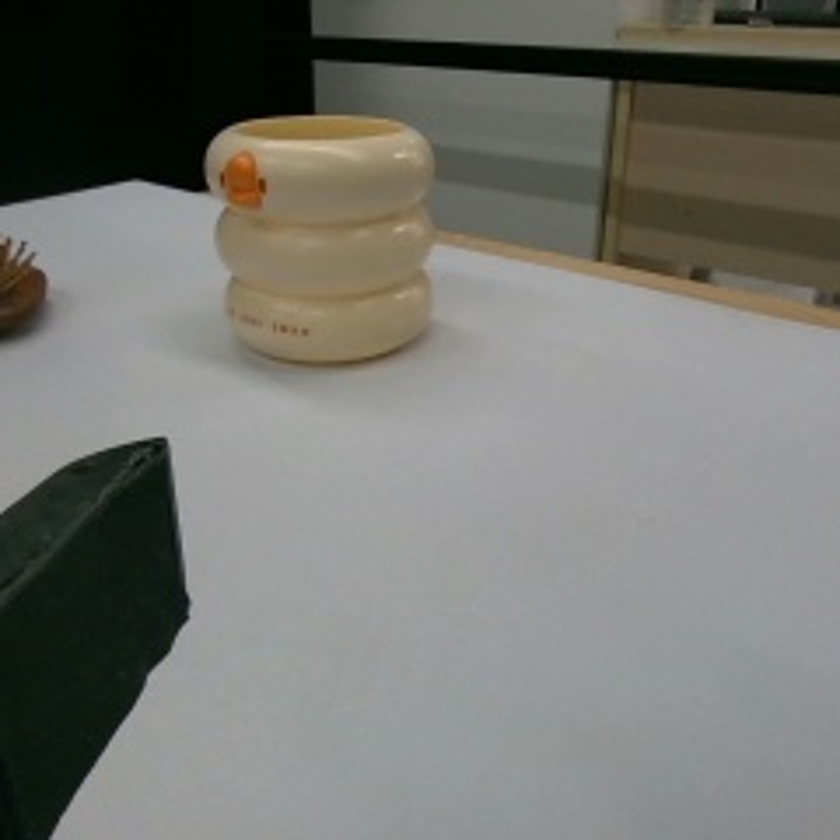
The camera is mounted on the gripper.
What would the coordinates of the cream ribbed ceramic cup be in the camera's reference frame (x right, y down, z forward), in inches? [-2.2, -3.9, 12.3]
